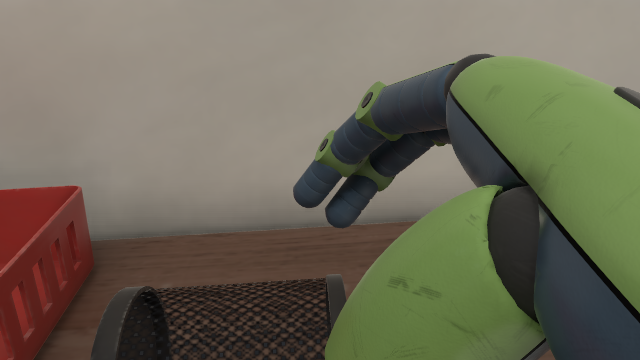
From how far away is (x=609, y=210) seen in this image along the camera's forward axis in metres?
0.065

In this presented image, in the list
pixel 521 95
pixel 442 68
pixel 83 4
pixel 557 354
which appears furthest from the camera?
pixel 83 4

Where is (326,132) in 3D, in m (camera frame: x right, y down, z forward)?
(0.005, -0.038, 0.418)

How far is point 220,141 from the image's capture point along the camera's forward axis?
0.416 meters

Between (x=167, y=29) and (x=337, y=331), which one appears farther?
(x=167, y=29)

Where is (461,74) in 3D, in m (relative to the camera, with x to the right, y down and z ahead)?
(0.032, -0.024, 0.119)

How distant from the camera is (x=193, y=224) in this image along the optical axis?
0.444 meters

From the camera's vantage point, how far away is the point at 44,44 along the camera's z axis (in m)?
0.381

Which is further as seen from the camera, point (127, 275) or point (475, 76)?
point (127, 275)

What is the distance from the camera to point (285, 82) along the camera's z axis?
400 mm

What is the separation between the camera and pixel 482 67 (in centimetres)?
11.3

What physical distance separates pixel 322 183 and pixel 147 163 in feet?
0.834

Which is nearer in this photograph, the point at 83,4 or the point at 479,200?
the point at 479,200

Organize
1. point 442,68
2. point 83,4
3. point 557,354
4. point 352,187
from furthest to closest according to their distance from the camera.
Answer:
1. point 83,4
2. point 352,187
3. point 442,68
4. point 557,354

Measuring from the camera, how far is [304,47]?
39.1 cm

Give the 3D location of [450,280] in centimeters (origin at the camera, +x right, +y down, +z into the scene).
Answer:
(2.0, 1.5, 7.9)

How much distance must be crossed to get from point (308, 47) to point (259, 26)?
0.129 feet

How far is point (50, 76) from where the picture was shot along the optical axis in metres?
0.390

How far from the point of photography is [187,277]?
37.4 cm

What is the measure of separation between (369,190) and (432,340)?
137 mm

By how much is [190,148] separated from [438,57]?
0.681 feet

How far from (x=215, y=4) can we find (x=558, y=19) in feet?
0.840

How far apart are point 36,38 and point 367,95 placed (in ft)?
1.003
